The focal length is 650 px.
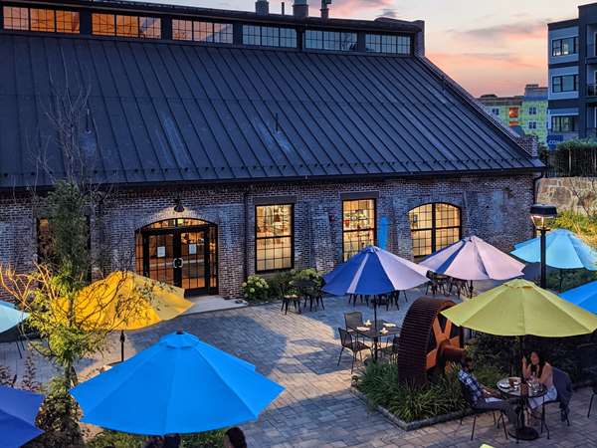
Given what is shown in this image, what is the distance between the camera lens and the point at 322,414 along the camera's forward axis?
11.4 m

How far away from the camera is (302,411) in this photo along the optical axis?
11586 millimetres

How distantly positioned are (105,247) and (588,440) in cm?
828

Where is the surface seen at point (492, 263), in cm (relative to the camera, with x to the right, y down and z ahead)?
(460, 94, 1538)

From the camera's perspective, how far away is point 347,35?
30.1 meters

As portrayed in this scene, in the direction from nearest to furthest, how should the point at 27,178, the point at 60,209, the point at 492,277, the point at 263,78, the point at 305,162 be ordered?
the point at 60,209 → the point at 492,277 → the point at 27,178 → the point at 305,162 → the point at 263,78

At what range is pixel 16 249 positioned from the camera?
17812 mm

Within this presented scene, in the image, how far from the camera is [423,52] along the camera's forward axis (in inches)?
1252

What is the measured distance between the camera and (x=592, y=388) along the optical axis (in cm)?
1244

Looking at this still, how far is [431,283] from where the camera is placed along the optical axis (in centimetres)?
2098

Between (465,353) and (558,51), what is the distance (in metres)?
58.9

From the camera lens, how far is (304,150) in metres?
22.6

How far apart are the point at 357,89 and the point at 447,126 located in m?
4.09

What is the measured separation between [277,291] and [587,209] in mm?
16738

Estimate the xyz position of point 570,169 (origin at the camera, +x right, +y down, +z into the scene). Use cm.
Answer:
(1418, -283, 3369)

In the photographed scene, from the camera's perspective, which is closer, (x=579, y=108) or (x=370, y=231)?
(x=370, y=231)

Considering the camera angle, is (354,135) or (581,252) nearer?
(581,252)

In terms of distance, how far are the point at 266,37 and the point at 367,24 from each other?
515 centimetres

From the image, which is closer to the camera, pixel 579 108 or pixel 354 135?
pixel 354 135

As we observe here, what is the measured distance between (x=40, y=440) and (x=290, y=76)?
66.9 feet

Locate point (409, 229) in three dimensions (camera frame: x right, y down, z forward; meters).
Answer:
(4.08, 0.20, 23.75)

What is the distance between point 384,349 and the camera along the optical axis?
1428cm

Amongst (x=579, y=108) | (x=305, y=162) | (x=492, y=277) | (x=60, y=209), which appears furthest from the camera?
(x=579, y=108)
